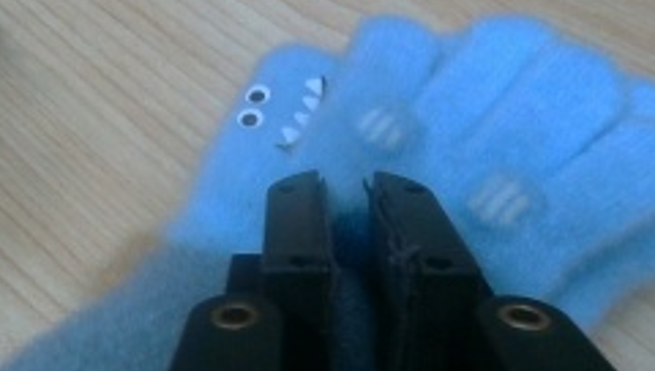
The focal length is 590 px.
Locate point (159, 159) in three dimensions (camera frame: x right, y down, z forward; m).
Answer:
(-0.040, -0.006, 0.139)

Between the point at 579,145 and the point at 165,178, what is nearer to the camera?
the point at 579,145

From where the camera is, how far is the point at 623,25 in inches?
6.18

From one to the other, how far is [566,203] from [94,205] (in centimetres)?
9.8

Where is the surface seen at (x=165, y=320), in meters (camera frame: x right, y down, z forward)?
(-0.027, 0.022, 0.095)

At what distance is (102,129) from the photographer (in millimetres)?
143

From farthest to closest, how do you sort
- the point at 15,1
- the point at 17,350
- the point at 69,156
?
the point at 15,1, the point at 69,156, the point at 17,350

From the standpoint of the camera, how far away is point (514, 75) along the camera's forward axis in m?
0.108

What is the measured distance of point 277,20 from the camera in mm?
160

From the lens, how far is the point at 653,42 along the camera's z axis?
0.154 m

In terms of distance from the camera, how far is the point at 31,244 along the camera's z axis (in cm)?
12.8

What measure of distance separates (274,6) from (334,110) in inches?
2.59

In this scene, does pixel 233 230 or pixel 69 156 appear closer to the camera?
pixel 233 230

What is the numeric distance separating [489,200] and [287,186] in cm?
3.3

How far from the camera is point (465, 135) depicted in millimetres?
105

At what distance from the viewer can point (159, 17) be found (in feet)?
0.531

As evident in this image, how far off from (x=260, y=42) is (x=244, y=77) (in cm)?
1.3

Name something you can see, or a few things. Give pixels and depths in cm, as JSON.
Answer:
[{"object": "blue glove", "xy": [473, 145], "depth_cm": 10.3}]
